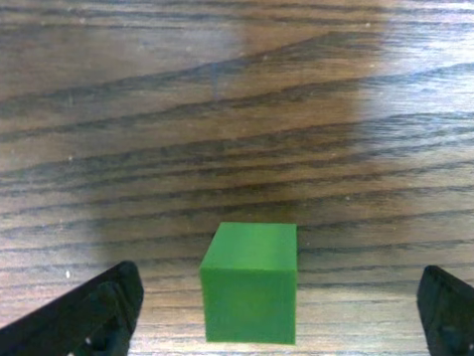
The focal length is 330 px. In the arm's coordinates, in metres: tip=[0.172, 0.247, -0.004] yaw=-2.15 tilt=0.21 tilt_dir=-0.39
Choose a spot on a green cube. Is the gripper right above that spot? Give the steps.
Green cube: at (250, 281)
Spot straight below the gripper: (278, 282)
Offset right in the image ≈ -0.007 m
Offset up in the image ≈ 0.007 m
Image right, in the arm's axes = (cos(yaw), sin(yaw)) = (cos(-2.15), sin(-2.15)) = (-0.547, -0.837)
Image up, in the arm's axes = (-sin(yaw), cos(yaw)) = (0.837, -0.547)
Move = offset right × image right + offset up × image up = -0.007 × (-0.547, -0.837) + 0.007 × (0.837, -0.547) = (0.010, 0.002) m
Goal = tip + move = (0.172, 0.247) + (0.010, 0.002) = (0.182, 0.249) m
Length of the move = √(0.010² + 0.002²) = 0.010 m
Lined up (within 0.02 m)? 0.010 < 0.02, so yes
